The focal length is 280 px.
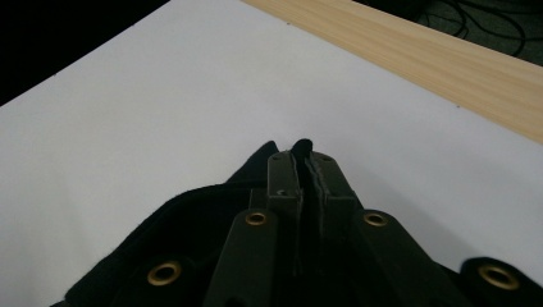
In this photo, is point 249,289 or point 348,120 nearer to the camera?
point 249,289

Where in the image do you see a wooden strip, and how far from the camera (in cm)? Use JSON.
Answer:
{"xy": [434, 58], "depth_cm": 27.7}

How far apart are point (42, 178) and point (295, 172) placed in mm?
299

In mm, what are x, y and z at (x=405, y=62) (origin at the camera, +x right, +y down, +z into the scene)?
(137, -94, 283)

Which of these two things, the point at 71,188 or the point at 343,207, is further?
the point at 71,188

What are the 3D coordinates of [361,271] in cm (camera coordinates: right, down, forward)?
(2.1, 2.7, 6.3)

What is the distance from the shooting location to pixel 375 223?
0.070 m

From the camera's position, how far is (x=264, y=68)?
0.952 feet

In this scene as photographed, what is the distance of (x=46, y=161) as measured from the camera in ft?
0.942

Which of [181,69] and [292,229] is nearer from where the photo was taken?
[292,229]

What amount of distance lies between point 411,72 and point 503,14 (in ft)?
4.616

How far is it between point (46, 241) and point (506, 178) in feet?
1.155

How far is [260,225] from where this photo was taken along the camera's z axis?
6.8 centimetres

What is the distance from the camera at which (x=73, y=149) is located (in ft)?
0.946

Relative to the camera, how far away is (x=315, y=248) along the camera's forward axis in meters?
0.080

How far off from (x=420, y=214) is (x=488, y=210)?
0.040 meters

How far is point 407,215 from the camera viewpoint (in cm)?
18.2

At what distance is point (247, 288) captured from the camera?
0.050 meters
